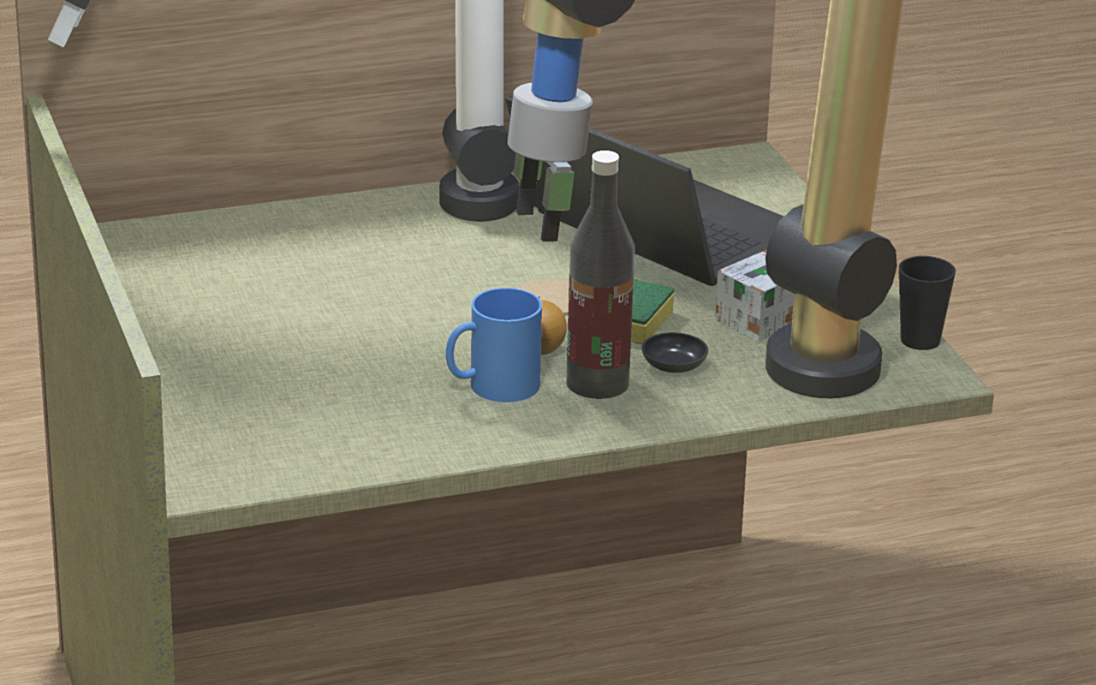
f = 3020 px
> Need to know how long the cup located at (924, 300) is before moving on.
It measures roughly 0.12 m.
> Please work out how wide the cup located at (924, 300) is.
0.06 m or so.
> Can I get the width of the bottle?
My estimate is 0.07 m.
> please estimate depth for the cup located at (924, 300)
About 3.67 m from the camera.
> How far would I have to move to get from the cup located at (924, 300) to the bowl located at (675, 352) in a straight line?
Looks like 0.31 m.
